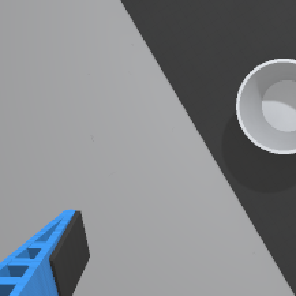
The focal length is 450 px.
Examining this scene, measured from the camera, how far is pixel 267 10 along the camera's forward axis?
0.455m

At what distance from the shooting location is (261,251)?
1.590 ft

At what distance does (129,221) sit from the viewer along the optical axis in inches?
21.01

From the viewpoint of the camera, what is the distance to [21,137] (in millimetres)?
571

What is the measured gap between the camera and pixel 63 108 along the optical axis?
1.805 ft

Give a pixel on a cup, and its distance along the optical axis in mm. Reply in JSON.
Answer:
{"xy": [284, 105], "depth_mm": 455}

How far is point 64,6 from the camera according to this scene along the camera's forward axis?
1.770 feet

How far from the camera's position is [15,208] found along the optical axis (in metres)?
0.581
